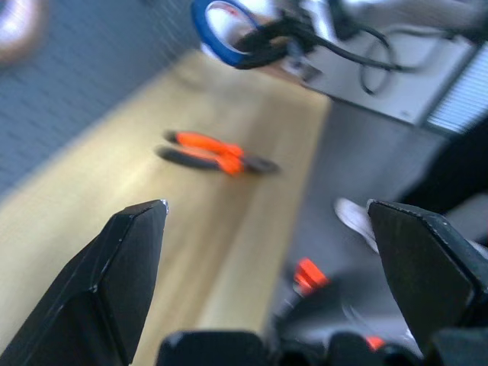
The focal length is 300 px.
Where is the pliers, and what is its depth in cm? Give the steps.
Location: (206, 152)
Edges: (183, 147), (277, 170)
Size in pixels = sqrt((277 - 183)**2 + (170 - 147)**2) = 97 px
Actual size ~ 12.9 cm
Depth = focal length * actual size / size in pixels = 300 * 12.9 / 97 = 39.9 cm
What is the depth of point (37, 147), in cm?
30.6
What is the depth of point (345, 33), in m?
0.32
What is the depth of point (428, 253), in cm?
7.3
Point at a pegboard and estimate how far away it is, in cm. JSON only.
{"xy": [105, 46], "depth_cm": 34.6}
